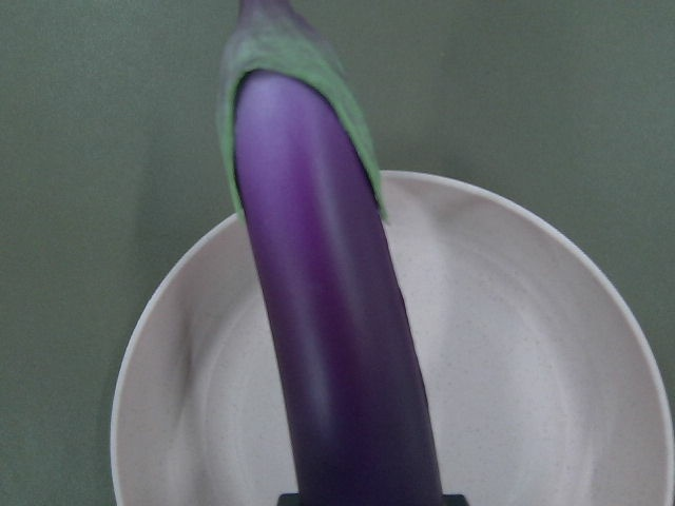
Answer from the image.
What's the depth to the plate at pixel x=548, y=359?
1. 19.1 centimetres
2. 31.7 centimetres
1
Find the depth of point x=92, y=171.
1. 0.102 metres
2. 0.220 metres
2
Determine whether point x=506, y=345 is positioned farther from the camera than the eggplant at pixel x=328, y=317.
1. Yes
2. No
1
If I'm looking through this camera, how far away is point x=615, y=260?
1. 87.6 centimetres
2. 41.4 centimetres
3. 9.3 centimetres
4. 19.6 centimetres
4
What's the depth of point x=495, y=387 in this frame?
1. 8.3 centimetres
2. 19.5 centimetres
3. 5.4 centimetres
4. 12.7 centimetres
2
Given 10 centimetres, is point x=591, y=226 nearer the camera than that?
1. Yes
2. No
2
